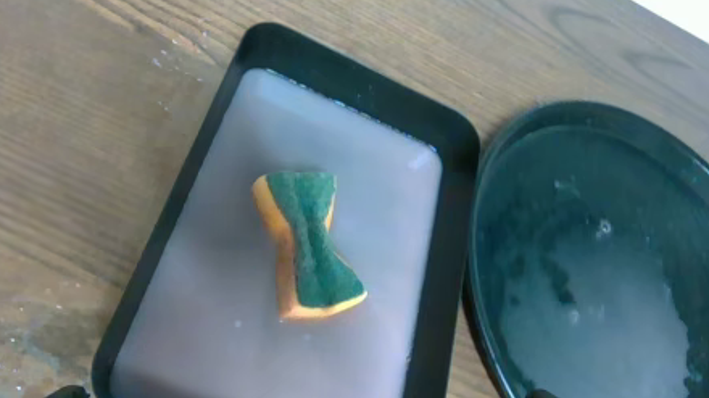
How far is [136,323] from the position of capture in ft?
0.898

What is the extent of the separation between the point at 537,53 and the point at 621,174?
140 millimetres

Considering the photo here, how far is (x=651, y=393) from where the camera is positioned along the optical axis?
16.16 inches

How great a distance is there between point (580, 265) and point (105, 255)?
1.169ft

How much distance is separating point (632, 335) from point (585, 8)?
0.366 metres

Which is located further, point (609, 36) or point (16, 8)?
point (609, 36)

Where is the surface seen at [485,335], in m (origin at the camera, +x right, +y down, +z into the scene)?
(0.087, 0.093, 0.357)

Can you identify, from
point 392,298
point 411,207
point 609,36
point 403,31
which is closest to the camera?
point 392,298

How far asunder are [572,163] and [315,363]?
304 mm

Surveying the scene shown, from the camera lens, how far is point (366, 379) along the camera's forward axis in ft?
1.044

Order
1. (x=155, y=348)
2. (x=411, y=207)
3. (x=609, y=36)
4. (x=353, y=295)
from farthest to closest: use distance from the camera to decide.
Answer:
1. (x=609, y=36)
2. (x=411, y=207)
3. (x=353, y=295)
4. (x=155, y=348)

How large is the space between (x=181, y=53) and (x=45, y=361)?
0.221 m

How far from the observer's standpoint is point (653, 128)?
528mm

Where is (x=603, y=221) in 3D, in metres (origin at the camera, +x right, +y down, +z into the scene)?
(0.212, 0.020, 0.468)

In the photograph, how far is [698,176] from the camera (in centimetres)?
53.8

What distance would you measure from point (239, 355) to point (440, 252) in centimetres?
15.5

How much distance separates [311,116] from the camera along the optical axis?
385mm

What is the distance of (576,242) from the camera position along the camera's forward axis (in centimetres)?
44.4

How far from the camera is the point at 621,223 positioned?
0.477 meters

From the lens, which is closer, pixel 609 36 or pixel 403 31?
pixel 403 31

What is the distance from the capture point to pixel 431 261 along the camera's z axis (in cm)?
37.2

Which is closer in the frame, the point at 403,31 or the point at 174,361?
the point at 174,361

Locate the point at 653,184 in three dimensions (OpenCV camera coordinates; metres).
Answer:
(0.279, -0.012, 0.518)
